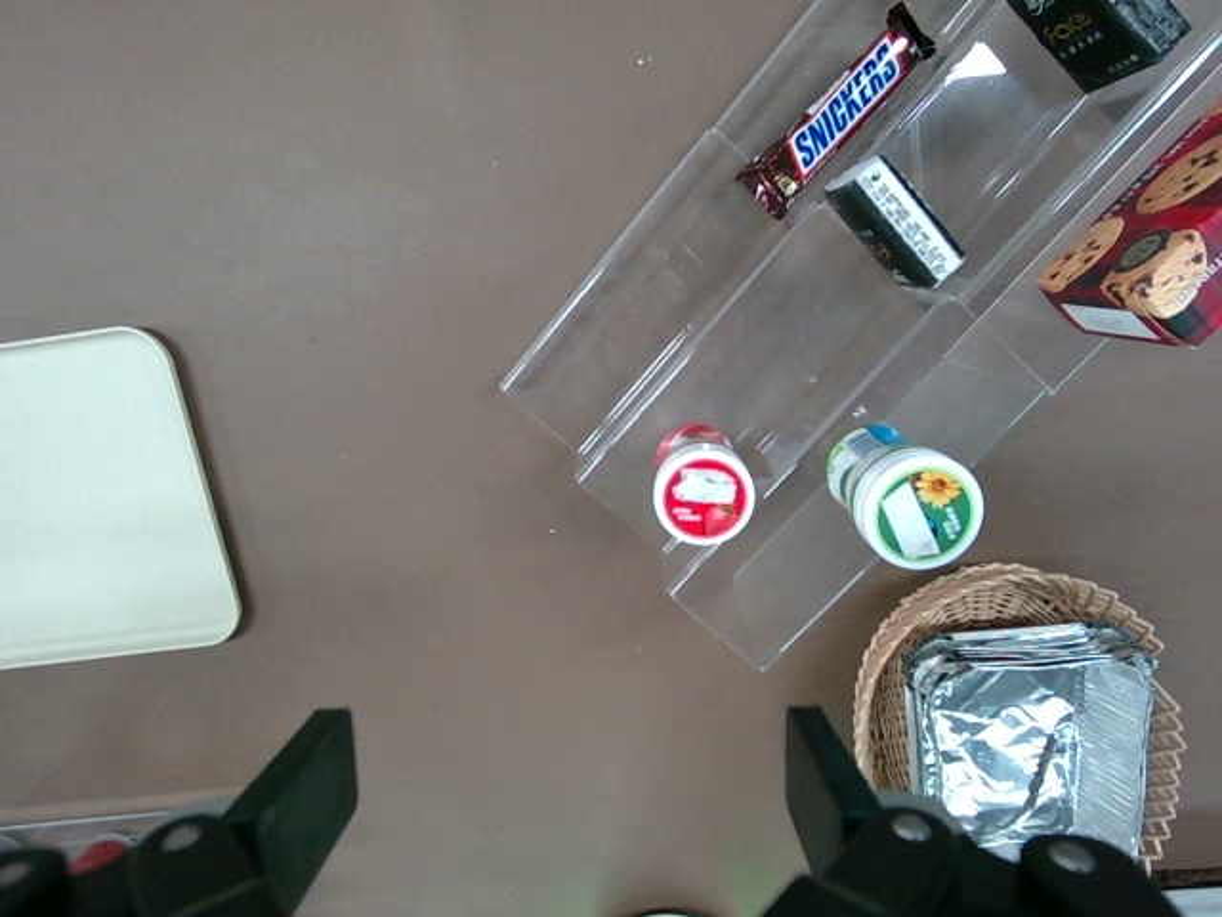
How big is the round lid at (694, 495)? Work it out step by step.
Real size ≈ 5.5 cm
Edge pixels: (653, 504), (753, 484)
Apparent size = √((753 - 653)² + (504 - 484)²) = 102 px
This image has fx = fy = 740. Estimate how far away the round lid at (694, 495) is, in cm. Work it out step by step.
Distance = focal length · real size / apparent size = 740 · 5.5 / 102 = 39.9 cm
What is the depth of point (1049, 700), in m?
0.53
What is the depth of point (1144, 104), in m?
0.38
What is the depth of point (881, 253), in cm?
41.2
